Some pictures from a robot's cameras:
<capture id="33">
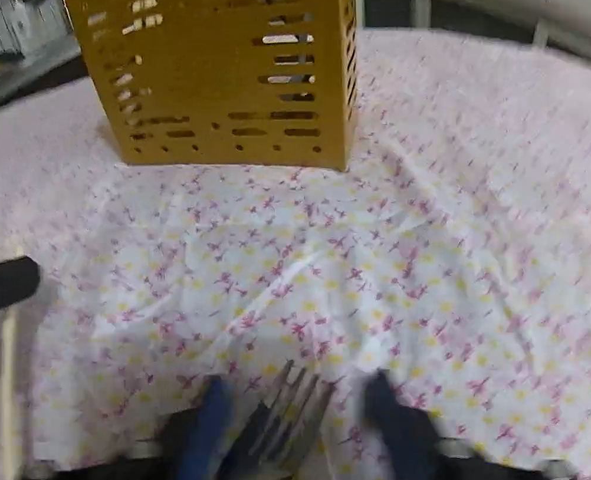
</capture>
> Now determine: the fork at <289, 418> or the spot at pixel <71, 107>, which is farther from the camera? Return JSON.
{"value": "spot at pixel <71, 107>"}
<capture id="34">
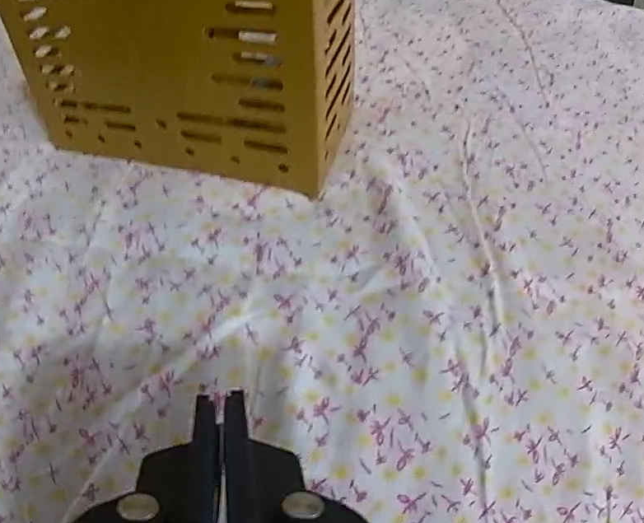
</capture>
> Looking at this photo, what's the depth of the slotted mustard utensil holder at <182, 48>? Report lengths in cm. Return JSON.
{"value_cm": 18}
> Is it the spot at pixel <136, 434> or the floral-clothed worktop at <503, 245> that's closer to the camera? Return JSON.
{"value": "spot at pixel <136, 434>"}
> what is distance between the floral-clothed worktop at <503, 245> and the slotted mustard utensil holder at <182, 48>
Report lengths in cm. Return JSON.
{"value_cm": 15}
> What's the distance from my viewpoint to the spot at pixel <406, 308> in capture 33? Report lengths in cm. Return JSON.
{"value_cm": 14}
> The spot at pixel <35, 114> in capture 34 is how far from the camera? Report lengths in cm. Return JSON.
{"value_cm": 27}
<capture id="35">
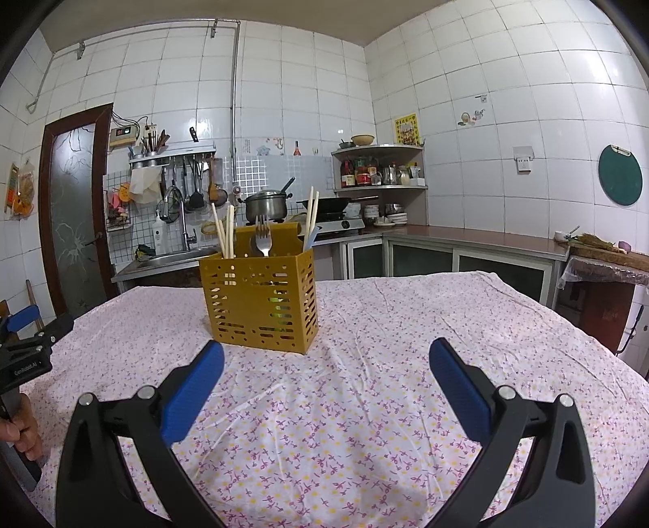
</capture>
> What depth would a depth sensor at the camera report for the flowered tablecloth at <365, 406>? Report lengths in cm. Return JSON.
{"value_cm": 21}
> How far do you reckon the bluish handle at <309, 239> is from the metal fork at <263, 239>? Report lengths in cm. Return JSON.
{"value_cm": 7}
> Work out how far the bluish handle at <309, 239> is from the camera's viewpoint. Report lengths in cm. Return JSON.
{"value_cm": 35}
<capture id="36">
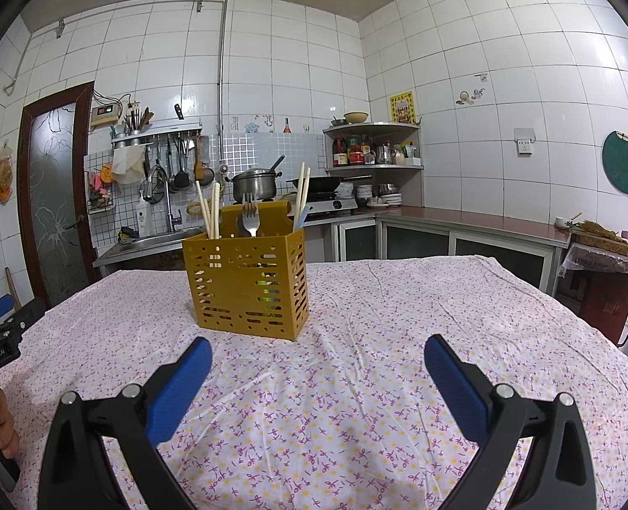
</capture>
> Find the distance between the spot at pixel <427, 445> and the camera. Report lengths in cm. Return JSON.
{"value_cm": 14}
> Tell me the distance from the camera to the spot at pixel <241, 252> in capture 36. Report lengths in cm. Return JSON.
{"value_cm": 30}
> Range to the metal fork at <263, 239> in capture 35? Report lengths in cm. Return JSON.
{"value_cm": 37}
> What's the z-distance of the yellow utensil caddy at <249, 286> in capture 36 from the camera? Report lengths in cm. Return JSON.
{"value_cm": 31}
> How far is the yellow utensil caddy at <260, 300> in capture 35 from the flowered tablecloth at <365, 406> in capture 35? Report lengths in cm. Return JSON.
{"value_cm": 18}
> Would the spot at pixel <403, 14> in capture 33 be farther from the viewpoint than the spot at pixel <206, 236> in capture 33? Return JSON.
{"value": true}
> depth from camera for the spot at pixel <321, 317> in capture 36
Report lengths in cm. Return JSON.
{"value_cm": 36}
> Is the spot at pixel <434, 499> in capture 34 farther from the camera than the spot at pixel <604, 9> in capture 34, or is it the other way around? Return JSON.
{"value": "spot at pixel <604, 9> in capture 34"}
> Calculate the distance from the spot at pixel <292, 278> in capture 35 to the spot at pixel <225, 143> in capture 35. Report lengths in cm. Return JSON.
{"value_cm": 161}
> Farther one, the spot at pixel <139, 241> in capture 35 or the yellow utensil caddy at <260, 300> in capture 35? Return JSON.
{"value": "spot at pixel <139, 241> in capture 35"}
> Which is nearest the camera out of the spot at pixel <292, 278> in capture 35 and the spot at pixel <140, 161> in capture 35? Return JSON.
{"value": "spot at pixel <292, 278> in capture 35"}
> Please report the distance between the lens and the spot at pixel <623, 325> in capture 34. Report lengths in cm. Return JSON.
{"value_cm": 18}
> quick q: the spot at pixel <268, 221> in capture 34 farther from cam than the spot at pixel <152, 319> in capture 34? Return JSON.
{"value": true}
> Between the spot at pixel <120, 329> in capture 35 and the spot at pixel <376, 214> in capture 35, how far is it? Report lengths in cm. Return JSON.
{"value_cm": 195}
